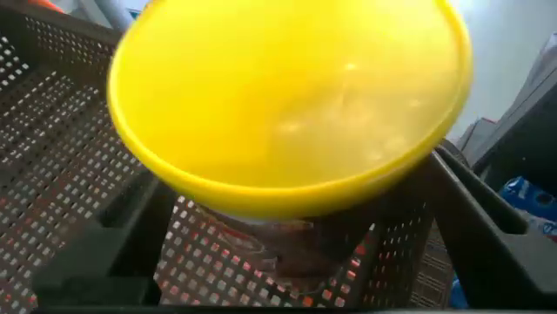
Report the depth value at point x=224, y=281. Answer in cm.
22.8
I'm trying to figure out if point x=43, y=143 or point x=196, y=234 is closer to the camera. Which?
point x=196, y=234
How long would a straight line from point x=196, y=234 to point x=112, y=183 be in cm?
10.6
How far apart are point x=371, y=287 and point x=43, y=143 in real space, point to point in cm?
36.5
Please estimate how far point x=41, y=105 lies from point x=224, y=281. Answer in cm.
31.5
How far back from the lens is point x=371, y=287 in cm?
20.9
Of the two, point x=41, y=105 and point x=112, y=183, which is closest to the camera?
point x=112, y=183
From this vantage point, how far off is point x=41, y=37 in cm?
31.5
